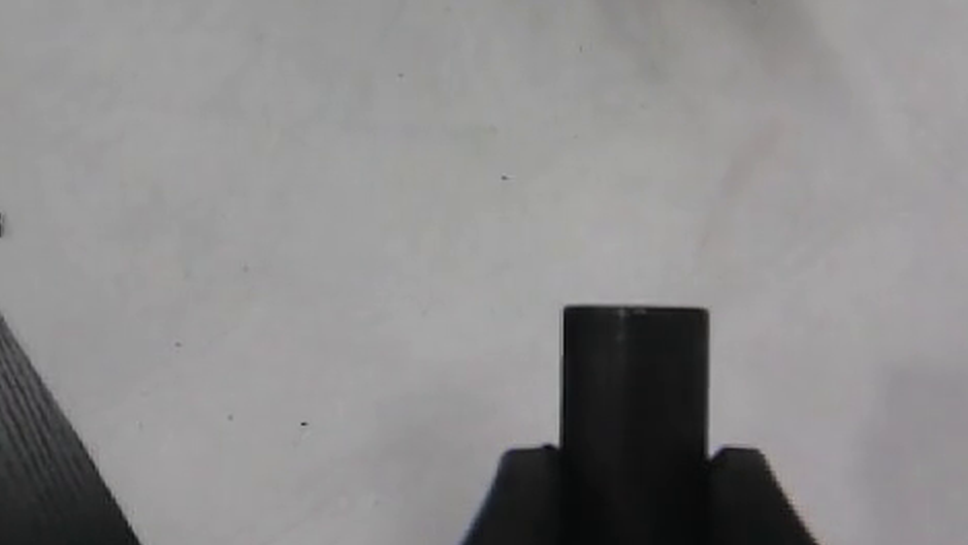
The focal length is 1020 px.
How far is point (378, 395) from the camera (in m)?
0.34
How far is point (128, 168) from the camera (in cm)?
34.2
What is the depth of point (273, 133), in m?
0.35
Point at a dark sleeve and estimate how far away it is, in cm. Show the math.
Pixel: (634, 382)
Edge pixels: (559, 460), (706, 462)
Span in the image = √((706 - 559)² + (462 - 460)²) = 147 px
Real span ≈ 1.6 cm
Depth = focal length · real span / span in the image = 1020 · 1.6 / 147 = 11.1 cm
